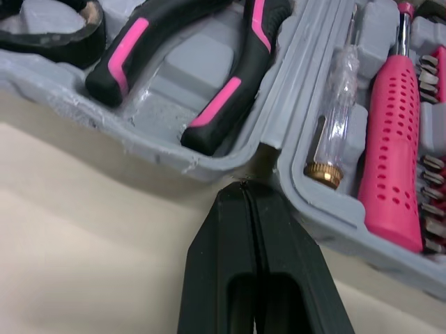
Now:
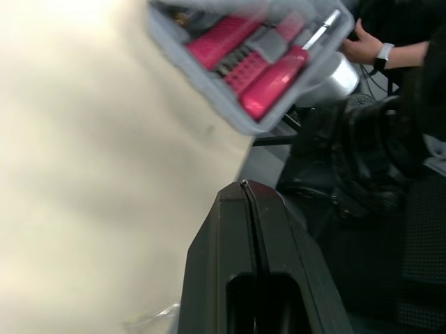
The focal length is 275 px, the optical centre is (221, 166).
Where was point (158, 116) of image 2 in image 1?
out of view
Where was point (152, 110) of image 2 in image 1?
out of view
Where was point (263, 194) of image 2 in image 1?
on the gripper
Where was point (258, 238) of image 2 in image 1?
on the gripper
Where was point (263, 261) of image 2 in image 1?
on the gripper
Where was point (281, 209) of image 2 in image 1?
on the gripper
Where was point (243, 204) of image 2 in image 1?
on the gripper
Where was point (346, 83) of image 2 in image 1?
out of view
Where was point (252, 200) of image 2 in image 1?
on the gripper
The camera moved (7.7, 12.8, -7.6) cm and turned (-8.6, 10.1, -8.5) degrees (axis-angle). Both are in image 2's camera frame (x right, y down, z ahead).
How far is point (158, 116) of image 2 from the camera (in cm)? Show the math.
In image 1: out of view, so can't triangulate
Depth: about 18.4 cm
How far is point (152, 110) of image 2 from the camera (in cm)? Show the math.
In image 1: out of view, so can't triangulate
Depth: about 18.3 cm
